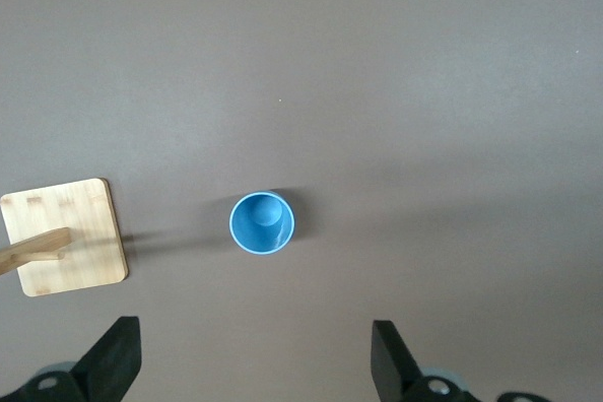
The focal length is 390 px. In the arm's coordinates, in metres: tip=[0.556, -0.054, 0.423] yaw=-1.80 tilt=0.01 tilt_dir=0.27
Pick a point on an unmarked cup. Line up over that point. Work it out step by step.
Unmarked cup: at (261, 223)
Going straight down, the gripper lands at: (276, 213)
Error right in the image ≈ -0.023 m
Error up in the image ≈ -0.015 m
Image right, in the arm's axes = (cos(yaw), sin(yaw)) = (cos(-1.80), sin(-1.80)) = (-0.227, -0.974)
Image up, in the arm's axes = (-sin(yaw), cos(yaw)) = (0.974, -0.227)
Move = error right * image right + error up * image up = -0.023 * (-0.227, -0.974) + (-0.015) * (0.974, -0.227) = (-0.009, 0.026) m
Target = tip + move = (0.556, -0.054) + (-0.009, 0.026) = (0.547, -0.028) m
Length of the move = sqrt((-0.009)^2 + 0.026^2) = 0.028 m
Lined up to begin with (within 0.02 m)? 0.028 >= 0.02, so no
